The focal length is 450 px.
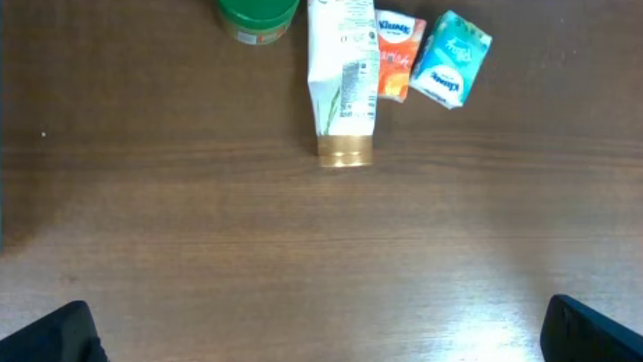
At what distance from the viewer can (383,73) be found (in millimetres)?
397

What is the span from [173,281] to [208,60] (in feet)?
0.662

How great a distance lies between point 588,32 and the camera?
460mm

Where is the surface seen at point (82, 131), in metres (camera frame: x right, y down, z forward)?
(-0.207, -0.043, 0.390)

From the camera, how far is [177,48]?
0.398m

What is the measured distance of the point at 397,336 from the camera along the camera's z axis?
1.472 feet

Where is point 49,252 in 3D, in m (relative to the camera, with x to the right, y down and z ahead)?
(-0.236, 0.062, 0.393)

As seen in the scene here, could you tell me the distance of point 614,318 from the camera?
19.12 inches

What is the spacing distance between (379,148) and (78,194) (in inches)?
10.75

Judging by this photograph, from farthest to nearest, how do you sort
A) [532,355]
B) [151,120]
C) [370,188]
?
[532,355] > [370,188] > [151,120]

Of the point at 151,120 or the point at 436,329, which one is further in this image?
the point at 436,329

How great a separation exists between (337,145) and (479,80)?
0.171 m

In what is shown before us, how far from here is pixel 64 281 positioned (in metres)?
0.396

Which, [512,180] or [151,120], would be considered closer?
[151,120]

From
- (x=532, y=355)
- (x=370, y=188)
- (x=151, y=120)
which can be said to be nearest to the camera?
(x=151, y=120)

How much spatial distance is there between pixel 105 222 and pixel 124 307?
7.8 centimetres

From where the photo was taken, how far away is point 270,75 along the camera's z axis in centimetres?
41.3

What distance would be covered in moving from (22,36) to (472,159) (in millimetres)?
423

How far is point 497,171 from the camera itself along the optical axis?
17.88 inches

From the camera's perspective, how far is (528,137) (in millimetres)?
457

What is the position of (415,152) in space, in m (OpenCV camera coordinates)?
(0.091, -0.028, 0.439)

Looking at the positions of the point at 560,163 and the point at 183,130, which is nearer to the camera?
the point at 183,130

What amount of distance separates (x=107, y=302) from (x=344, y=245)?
218mm
